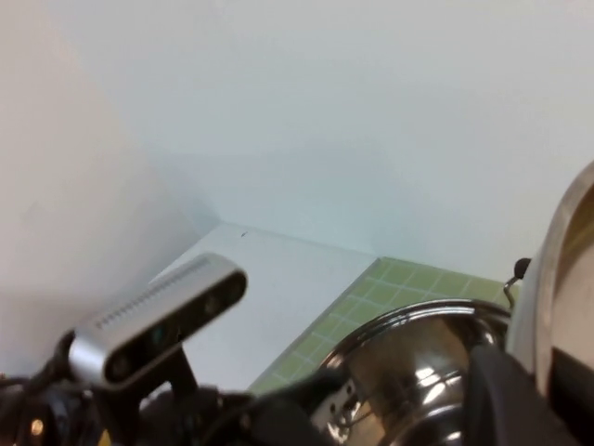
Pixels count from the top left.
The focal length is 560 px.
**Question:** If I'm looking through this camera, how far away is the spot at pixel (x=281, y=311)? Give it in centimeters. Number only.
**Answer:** 88.3

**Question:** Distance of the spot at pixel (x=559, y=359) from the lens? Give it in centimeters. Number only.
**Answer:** 10.7

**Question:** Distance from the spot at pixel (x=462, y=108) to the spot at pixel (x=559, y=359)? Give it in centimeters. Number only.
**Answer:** 46.2

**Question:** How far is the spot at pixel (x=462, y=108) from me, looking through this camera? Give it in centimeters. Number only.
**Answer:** 53.3

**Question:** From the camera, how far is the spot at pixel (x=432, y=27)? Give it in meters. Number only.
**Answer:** 0.491

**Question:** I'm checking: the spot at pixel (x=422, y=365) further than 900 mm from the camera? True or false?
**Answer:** False

